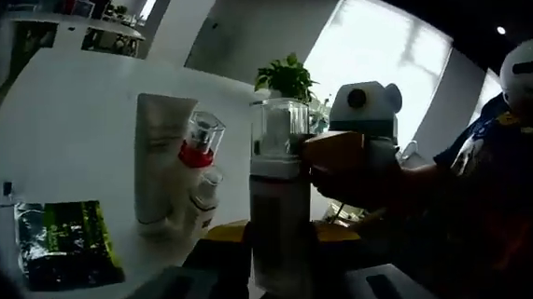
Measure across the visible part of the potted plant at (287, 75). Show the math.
Actual size ≈ 36.0 cm
Endpoints: (259, 69), (313, 81)
Size in the image = sqrt((313 - 259)^2 + (81 - 69)^2) = 55 px
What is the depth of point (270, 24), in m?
2.664
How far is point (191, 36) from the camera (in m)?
2.488
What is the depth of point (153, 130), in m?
0.143
